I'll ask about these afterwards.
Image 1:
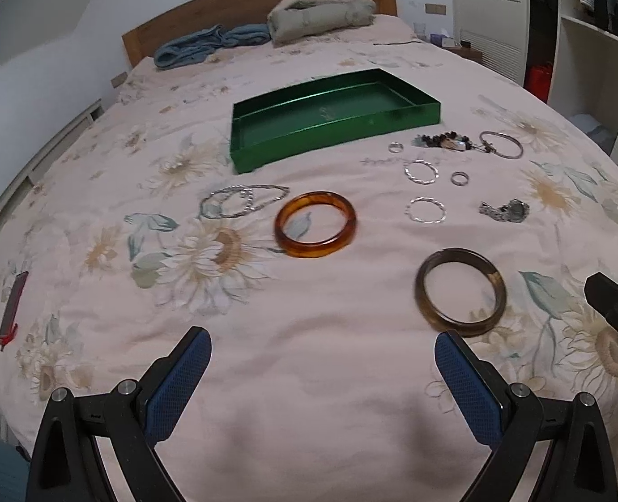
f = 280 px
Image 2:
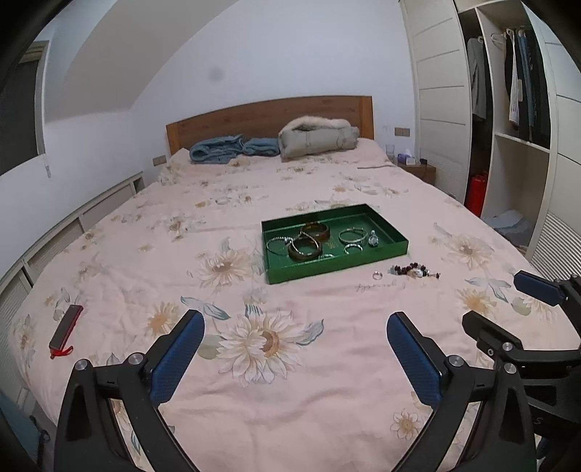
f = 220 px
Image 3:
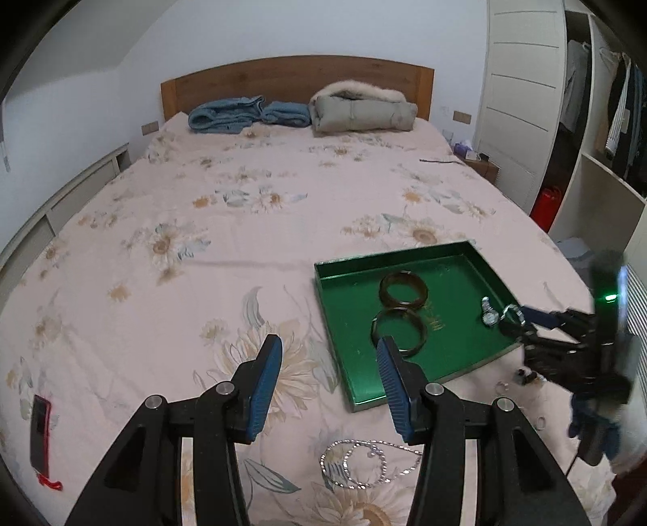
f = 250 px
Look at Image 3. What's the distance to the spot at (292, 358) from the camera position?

The camera is 28.8 cm from the spot at (292, 358).

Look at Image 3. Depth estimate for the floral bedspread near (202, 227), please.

That's 49.8 cm.

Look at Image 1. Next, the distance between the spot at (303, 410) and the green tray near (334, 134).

I get 30.5 cm.

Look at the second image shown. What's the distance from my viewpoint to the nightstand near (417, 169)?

Close to 152.2 cm.

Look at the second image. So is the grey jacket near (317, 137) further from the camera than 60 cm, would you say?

yes

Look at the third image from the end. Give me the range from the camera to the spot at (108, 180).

I'd estimate 44.5 cm.

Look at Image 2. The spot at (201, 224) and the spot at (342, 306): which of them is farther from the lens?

Farther: the spot at (201, 224)

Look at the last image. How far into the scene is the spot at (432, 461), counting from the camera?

It's about 4.7 cm away.

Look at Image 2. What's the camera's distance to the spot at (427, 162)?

Depth: 165.7 cm.

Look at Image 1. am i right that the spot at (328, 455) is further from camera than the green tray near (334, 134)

no

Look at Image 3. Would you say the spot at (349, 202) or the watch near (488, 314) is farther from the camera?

Probably the spot at (349, 202).

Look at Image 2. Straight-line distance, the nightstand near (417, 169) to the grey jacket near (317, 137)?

It comes to 85.8 cm.

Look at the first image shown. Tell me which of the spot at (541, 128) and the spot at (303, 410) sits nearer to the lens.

Pretty sure it's the spot at (303, 410).

